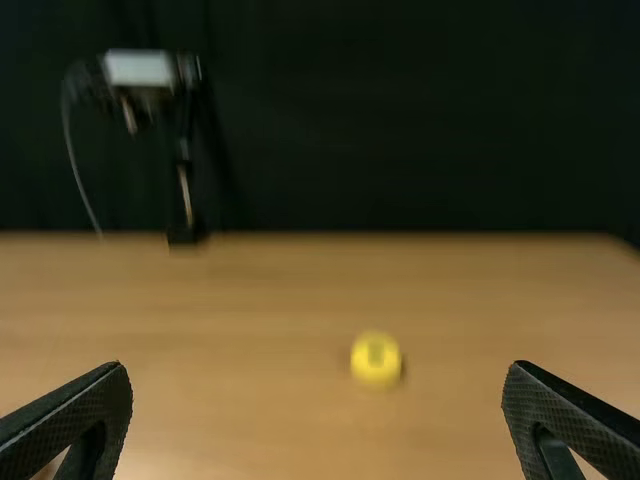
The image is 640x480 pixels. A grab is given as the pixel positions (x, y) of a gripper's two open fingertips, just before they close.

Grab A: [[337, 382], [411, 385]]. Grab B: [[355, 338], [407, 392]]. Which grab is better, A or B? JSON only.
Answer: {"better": "B", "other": "slips"}

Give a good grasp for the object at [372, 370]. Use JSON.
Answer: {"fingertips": [[341, 360], [411, 369]]}

